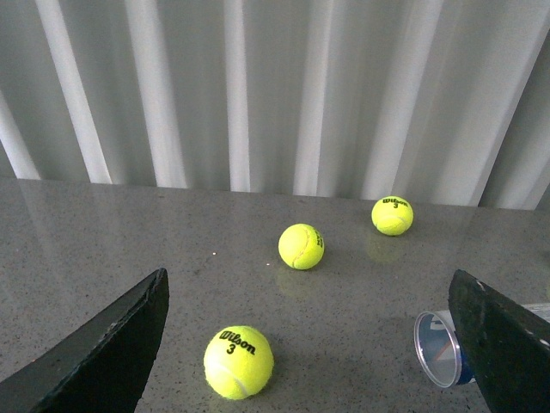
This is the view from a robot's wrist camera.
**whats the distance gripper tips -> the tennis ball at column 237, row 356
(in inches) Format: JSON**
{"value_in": 9.6}

